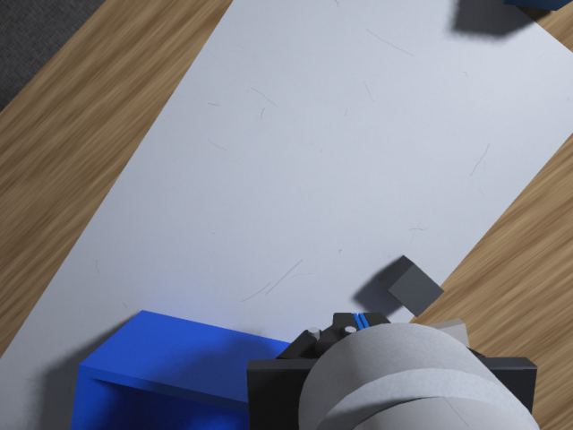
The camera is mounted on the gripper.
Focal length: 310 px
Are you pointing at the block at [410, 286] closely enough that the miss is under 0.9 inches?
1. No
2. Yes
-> 1.
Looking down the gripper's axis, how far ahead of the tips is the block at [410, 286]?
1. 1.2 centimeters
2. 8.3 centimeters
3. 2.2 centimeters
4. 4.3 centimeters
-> 4.
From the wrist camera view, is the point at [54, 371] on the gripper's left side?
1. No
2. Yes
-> 2.
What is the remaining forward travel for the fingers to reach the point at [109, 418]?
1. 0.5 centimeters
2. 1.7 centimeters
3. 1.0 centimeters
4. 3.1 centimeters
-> 4.
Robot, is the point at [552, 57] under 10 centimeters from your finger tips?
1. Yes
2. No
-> 2.
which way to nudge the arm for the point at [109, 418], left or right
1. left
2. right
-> 1.
